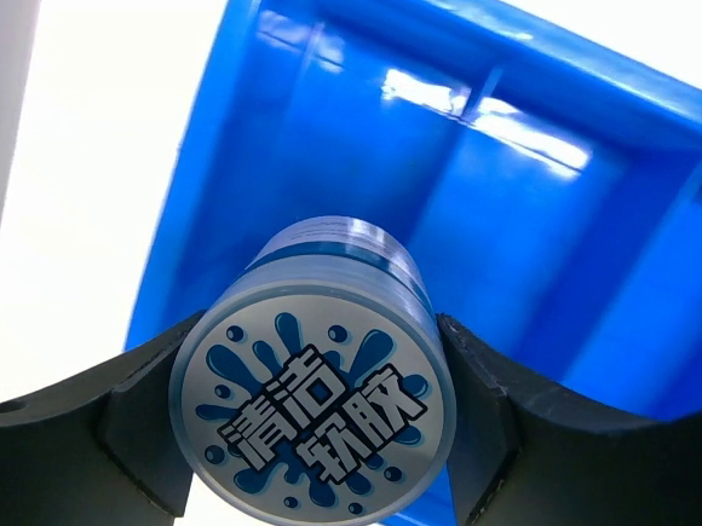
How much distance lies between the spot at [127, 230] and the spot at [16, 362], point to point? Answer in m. In the real scene, the spot at [127, 230] and the spot at [16, 362] are separated by 0.131 m, point to point.
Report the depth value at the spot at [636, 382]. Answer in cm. Relative to the camera, the spot at [636, 382] sits at a depth of 25.8 cm.
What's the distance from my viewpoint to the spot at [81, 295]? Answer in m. From the lens, the spot at [81, 295] is about 0.285 m away.
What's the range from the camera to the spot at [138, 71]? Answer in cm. In this image, the depth of the spot at [138, 71] is roughly 24.4 cm.
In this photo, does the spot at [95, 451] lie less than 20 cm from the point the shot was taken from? yes
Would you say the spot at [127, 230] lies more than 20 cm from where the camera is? yes
